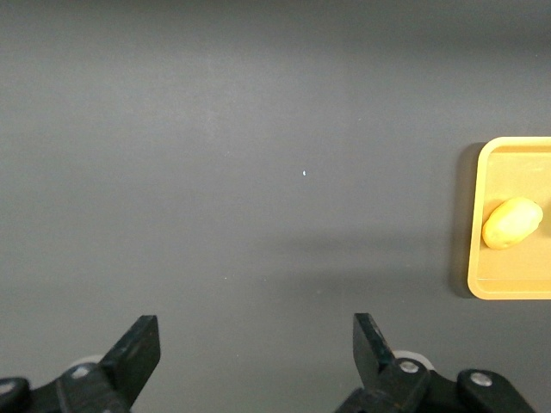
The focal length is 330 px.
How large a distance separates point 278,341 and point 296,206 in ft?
0.800

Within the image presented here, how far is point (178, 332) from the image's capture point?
0.588 m

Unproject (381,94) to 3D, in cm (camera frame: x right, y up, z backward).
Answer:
(16.4, 18.3, -52.5)

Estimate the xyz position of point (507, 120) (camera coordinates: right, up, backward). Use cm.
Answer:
(36.8, 14.4, -53.1)

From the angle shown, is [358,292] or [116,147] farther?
[358,292]

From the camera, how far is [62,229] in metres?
0.559

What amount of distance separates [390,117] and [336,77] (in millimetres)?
107

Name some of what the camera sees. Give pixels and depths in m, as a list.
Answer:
- tray [508, 164]: 0.537 m

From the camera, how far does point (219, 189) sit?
21.60 inches

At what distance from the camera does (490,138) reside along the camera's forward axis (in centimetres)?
53.5

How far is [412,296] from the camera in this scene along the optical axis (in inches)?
22.71

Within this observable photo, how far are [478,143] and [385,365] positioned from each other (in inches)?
21.14

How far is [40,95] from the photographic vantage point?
525mm

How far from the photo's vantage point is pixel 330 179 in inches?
21.50

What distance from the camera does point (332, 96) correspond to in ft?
1.726

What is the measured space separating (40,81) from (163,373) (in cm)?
53.3
